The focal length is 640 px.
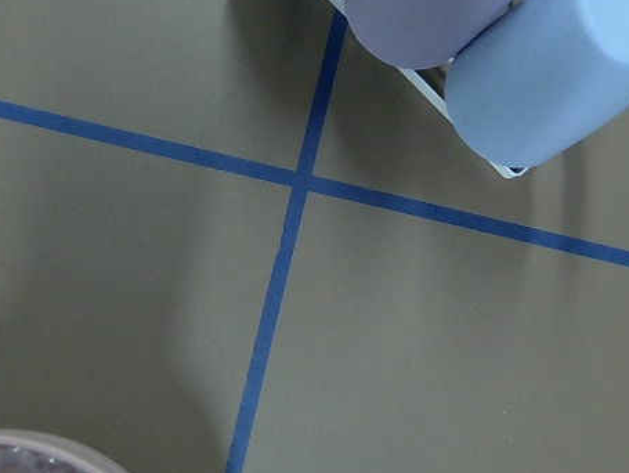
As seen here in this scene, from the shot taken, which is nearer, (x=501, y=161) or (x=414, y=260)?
(x=501, y=161)

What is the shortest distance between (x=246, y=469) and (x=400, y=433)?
0.095 metres

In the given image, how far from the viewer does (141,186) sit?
0.388 m

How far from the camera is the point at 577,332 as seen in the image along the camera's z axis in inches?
16.18

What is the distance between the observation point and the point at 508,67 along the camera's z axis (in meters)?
0.289

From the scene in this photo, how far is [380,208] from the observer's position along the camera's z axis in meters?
0.402

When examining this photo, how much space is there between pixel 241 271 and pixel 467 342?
14.8cm

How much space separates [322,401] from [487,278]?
0.421 ft

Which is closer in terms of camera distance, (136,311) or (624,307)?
(136,311)

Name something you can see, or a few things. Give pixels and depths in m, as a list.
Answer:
- pink bowl (26, 439): 0.292 m

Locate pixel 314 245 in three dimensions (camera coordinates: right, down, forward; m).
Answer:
(0.000, 0.005, 0.397)

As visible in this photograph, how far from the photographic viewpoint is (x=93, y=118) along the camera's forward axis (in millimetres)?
386

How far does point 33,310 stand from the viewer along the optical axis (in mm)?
380

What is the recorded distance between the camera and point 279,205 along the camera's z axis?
396 mm

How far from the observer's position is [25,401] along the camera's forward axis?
378mm

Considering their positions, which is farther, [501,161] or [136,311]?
[136,311]

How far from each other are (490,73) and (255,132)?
0.154 m

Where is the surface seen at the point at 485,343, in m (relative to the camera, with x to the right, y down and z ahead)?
(0.108, 0.067, 0.405)
